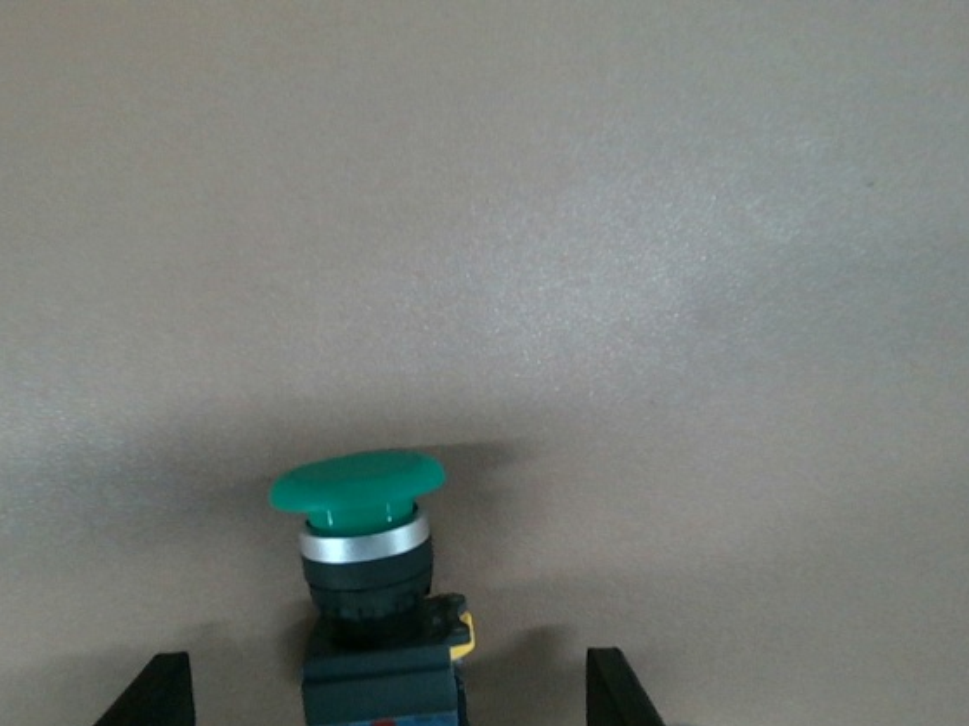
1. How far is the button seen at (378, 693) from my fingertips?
About 0.021 m.
